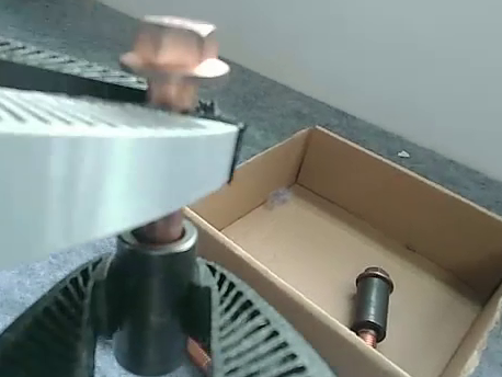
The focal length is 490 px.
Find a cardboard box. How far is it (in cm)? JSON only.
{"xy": [355, 212], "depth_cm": 35.8}
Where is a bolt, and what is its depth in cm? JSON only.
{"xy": [375, 285], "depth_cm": 28.3}
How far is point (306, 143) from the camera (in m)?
0.368
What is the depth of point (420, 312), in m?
0.294
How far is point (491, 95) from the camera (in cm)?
40.9
